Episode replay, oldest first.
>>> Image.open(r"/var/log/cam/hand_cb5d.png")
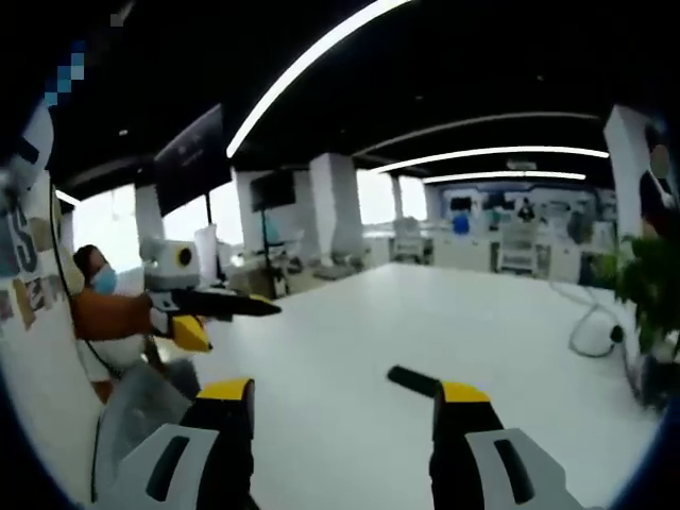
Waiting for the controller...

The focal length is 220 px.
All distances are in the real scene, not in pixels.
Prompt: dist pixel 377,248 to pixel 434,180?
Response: approximately 2.89 metres

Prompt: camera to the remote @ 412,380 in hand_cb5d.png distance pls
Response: approximately 0.36 metres

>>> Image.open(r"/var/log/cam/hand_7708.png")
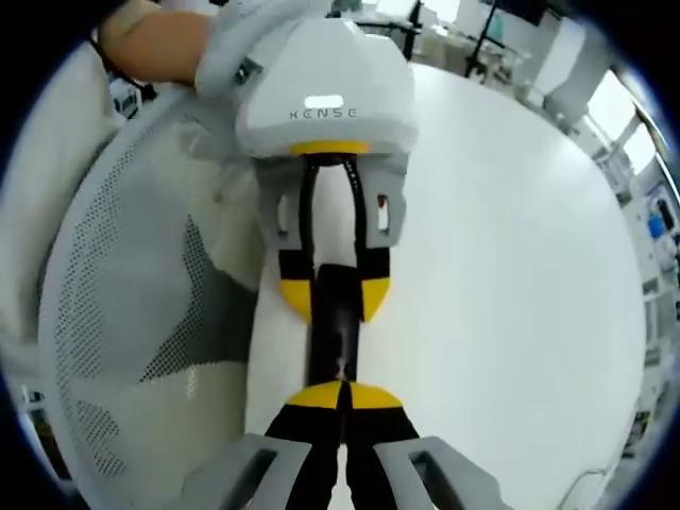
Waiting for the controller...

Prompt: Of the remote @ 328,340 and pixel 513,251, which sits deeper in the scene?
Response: pixel 513,251

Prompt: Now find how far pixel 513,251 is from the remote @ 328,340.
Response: approximately 0.24 metres

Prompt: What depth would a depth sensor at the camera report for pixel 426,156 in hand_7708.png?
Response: approximately 0.25 metres

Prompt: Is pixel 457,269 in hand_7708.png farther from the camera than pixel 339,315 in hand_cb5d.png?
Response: no

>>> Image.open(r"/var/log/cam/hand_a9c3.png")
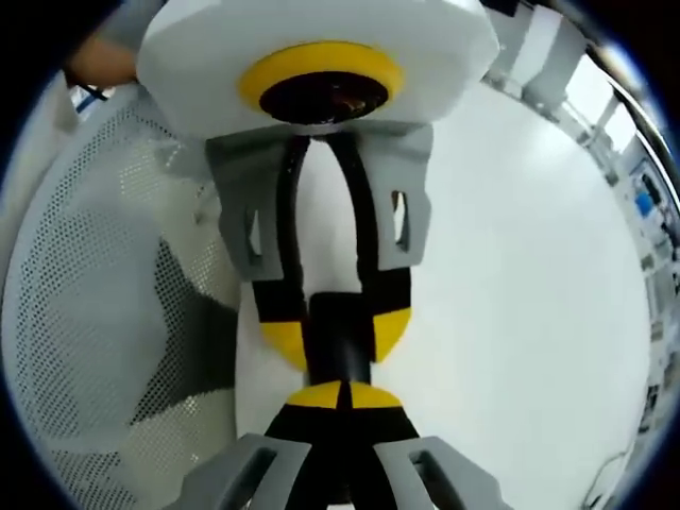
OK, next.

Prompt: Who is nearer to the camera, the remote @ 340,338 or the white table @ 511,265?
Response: the remote

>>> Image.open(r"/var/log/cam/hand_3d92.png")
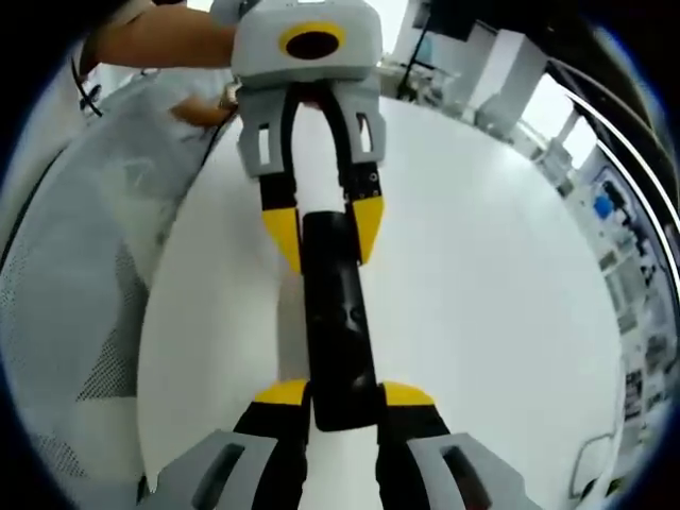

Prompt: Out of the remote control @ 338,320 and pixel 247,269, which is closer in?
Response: the remote control @ 338,320

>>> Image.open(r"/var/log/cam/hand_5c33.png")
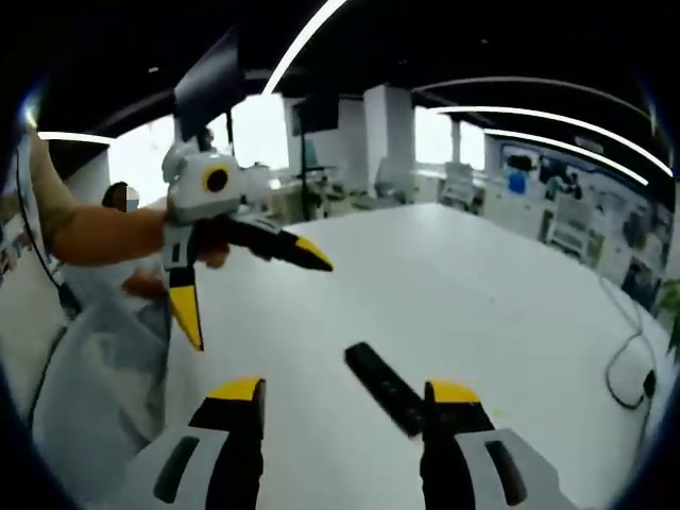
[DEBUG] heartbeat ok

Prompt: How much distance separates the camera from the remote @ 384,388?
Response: approximately 0.23 metres

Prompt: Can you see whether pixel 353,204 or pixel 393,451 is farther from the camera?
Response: pixel 353,204

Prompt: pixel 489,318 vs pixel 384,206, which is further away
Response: pixel 384,206

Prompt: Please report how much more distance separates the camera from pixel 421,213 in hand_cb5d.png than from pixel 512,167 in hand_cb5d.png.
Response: approximately 1.69 metres

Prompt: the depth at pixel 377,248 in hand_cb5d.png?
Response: approximately 3.50 metres

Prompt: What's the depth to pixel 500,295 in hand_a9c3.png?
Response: approximately 0.16 metres

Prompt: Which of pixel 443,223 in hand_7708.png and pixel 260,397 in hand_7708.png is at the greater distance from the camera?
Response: pixel 443,223 in hand_7708.png

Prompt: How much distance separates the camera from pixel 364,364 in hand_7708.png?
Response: approximately 0.18 metres

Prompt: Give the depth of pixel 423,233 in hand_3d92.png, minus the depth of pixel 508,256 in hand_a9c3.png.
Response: 0.08 metres

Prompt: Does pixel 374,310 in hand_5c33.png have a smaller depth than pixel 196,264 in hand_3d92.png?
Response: no

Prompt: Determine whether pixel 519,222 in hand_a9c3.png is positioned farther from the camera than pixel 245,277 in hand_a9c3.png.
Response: yes

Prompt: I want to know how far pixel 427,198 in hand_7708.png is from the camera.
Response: approximately 0.23 metres

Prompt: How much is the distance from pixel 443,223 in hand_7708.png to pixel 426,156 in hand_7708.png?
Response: approximately 0.10 metres

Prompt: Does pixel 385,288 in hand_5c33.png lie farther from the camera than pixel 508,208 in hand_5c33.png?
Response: no

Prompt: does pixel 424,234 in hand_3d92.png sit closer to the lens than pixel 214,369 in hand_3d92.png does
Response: no

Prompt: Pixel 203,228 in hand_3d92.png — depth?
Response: approximately 0.20 metres

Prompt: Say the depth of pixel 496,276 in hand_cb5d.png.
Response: approximately 0.89 metres

